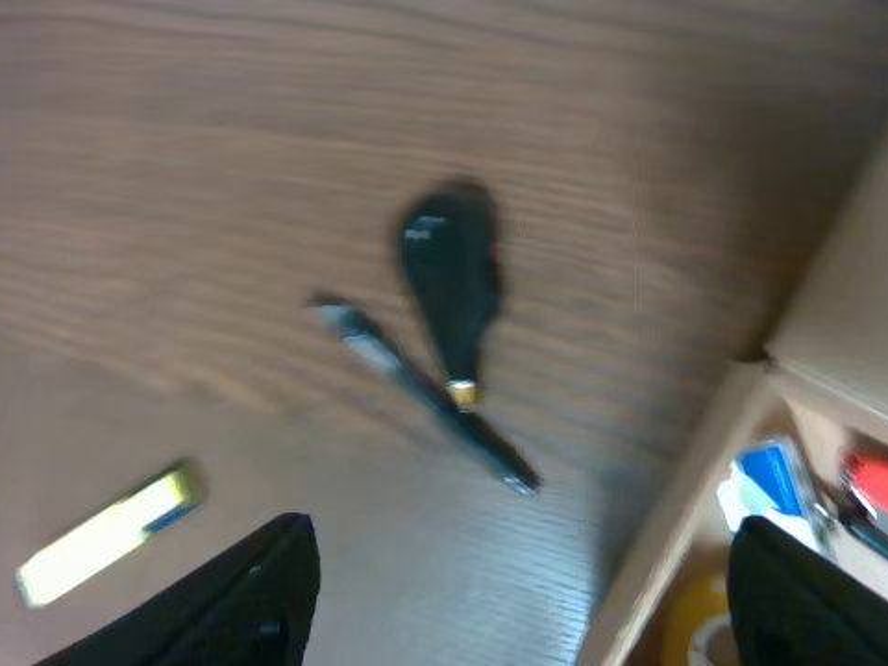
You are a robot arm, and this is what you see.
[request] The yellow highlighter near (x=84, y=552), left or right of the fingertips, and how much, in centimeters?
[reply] Left by 22.8 cm.
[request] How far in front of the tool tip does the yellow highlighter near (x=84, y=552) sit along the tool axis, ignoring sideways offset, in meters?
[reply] 0.158 m.
